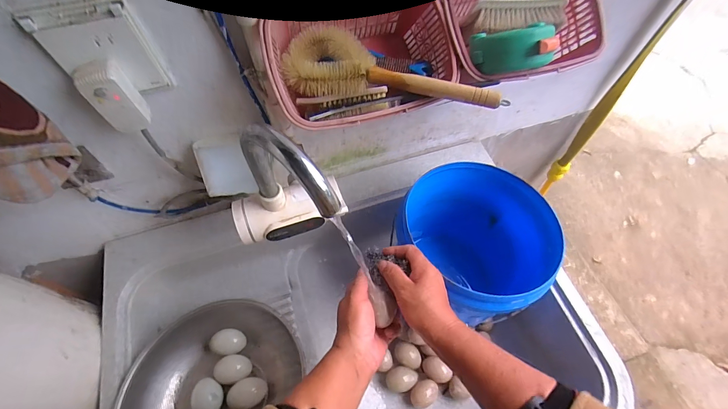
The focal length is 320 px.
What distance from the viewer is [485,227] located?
0.68 meters

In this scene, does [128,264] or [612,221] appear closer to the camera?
[128,264]

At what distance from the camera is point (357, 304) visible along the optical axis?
389mm

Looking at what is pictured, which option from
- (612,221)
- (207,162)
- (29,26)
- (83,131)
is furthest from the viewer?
(612,221)

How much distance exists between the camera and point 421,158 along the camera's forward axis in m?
0.72

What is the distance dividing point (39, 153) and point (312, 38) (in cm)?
30.2

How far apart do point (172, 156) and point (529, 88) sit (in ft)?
2.23

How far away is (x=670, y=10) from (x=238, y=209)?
814mm

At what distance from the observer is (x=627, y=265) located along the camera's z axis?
5.046 ft

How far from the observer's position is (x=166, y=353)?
532 millimetres

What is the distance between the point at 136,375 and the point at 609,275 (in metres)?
1.81

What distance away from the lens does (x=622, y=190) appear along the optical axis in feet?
5.79

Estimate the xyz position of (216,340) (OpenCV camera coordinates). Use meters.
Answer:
(-0.254, 0.234, 0.559)

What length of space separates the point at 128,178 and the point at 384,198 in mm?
444

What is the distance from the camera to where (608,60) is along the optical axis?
668 mm

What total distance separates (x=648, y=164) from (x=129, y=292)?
2530 mm

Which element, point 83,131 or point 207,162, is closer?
point 83,131

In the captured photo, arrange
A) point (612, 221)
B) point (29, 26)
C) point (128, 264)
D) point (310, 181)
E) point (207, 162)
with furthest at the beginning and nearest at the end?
point (612, 221) → point (128, 264) → point (207, 162) → point (29, 26) → point (310, 181)

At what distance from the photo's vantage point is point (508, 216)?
625 mm

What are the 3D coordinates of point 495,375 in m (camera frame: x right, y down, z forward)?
(0.131, 0.170, 0.321)

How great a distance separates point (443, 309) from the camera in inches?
14.94

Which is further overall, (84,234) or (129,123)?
(84,234)

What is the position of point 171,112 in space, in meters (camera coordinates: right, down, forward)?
(-0.258, -0.124, 0.436)
